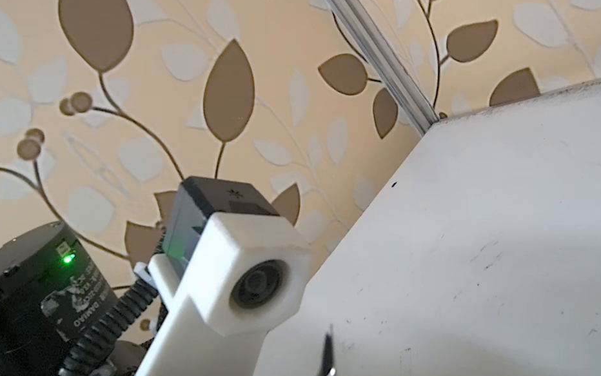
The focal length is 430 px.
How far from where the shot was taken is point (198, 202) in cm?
13.9

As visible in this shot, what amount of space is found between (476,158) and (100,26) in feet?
1.837

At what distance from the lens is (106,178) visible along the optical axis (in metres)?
0.650

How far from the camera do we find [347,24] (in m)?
0.796

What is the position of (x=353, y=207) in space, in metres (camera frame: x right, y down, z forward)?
(0.103, 0.038, 0.803)

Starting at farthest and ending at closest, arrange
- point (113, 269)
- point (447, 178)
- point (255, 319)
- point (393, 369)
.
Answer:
point (113, 269) → point (447, 178) → point (393, 369) → point (255, 319)

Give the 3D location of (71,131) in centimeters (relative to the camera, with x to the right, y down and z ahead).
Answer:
(-31.9, -7.2, 63.5)

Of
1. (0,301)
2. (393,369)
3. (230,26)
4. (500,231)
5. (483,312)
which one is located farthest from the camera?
(230,26)

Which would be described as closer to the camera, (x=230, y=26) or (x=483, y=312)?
(x=483, y=312)

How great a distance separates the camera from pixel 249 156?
732 mm

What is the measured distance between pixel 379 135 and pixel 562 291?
0.526m

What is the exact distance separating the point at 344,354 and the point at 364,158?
41.2 cm

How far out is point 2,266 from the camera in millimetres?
188

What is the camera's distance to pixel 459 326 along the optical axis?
38.5 cm

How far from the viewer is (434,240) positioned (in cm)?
51.5

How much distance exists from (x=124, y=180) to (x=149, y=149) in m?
0.056

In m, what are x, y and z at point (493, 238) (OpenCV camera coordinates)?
(0.203, 0.051, 0.441)

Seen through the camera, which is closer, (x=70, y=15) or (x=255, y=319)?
(x=255, y=319)

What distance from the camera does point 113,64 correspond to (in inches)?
25.94

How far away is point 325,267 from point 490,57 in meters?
0.386

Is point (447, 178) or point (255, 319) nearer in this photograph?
point (255, 319)

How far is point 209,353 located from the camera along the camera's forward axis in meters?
0.153

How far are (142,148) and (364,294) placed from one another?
38.7 cm
